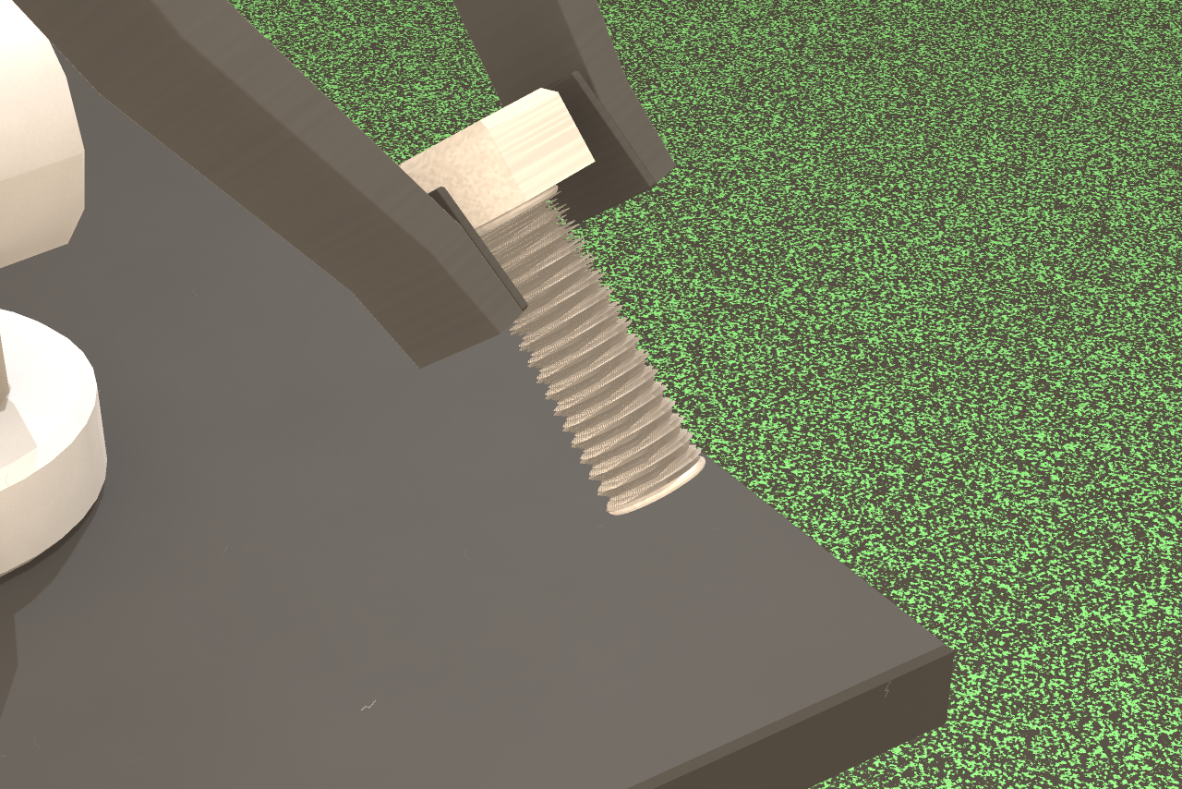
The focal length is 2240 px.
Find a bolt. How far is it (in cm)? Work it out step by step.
Pixel: (563, 297)
Edges: (475, 123), (676, 488)
Apparent span = √((676 - 475)² + (488 - 123)²) = 417 px
Actual span ≈ 7.1 cm
Depth = focal length · actual span / apparent span = 2240 · 7.1 / 417 = 38.1 cm
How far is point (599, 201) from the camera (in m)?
0.40
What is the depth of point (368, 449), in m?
0.70
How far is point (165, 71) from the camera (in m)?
0.34
